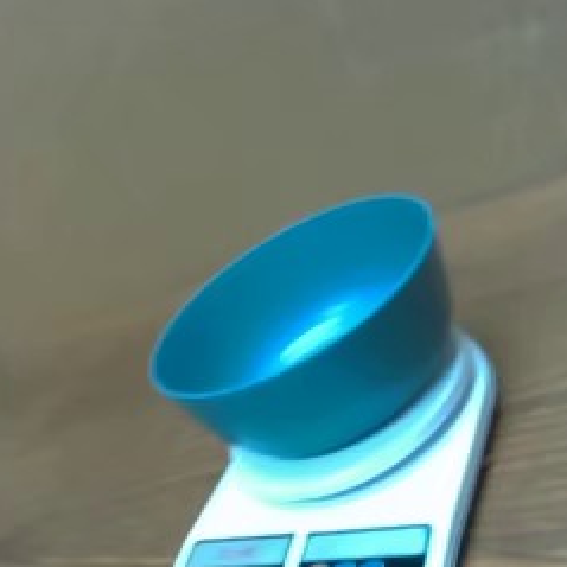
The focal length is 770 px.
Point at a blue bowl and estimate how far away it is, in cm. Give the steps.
Location: (314, 392)
Edges: (191, 412), (439, 263)
Span in the image = √((439 − 191)² + (412 − 263)²) = 289 px
Real span ≈ 13.4 cm
Depth = focal length × real span / span in the image = 770 × 13.4 / 289 = 35.7 cm
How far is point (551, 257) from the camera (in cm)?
50.3
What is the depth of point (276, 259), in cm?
47.1
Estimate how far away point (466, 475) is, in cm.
34.9
